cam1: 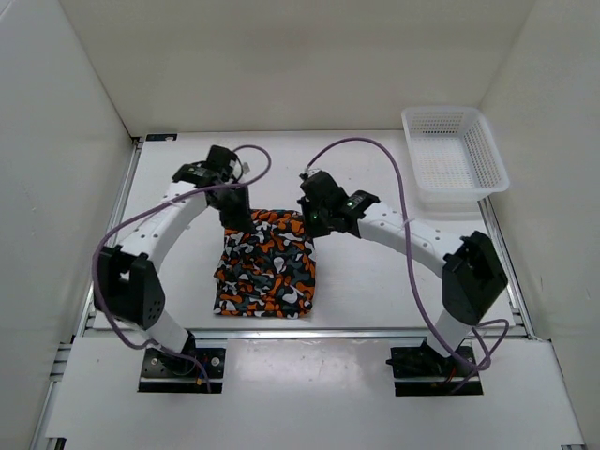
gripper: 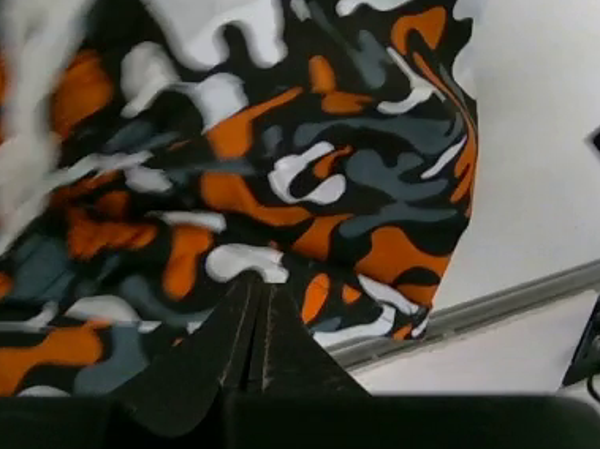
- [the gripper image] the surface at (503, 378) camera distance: 520 mm.
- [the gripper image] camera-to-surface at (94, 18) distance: 179 mm.
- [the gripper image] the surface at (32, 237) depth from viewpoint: 233 mm.
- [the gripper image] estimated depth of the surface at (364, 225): 300 mm.
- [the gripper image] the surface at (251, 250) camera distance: 276 mm.
